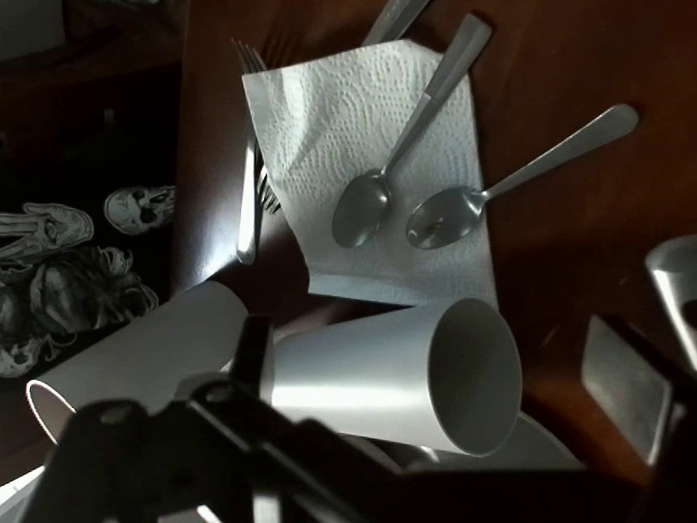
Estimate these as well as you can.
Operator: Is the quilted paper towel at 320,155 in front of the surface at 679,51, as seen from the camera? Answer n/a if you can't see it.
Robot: no
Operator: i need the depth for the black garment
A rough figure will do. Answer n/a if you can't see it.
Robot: 53 cm
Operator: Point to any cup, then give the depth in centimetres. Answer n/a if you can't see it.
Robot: 367,377, 34 cm
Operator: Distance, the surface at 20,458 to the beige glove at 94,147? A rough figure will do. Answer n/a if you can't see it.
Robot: n/a
